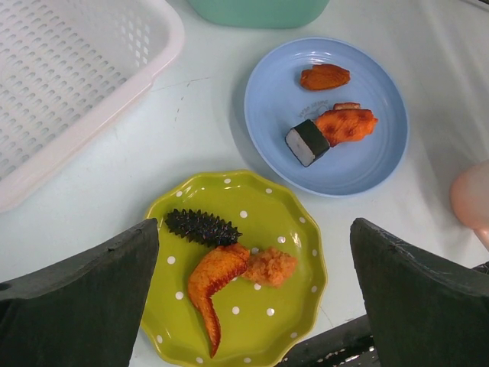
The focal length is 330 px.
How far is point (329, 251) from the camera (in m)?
0.36
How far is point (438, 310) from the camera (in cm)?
7.7
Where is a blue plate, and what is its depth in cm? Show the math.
Location: (355, 166)
Opposite edges: (265, 56), (386, 178)
Size in the image = √((386 − 265)² + (178 − 56)²) = 172 px
True size ≈ 19.8 cm
Distance from the camera = focal length × true size / size in the image = 330 × 19.8 / 172 = 38.0 cm
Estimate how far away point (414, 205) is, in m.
0.40
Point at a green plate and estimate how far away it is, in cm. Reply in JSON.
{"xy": [235, 195], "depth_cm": 34.9}
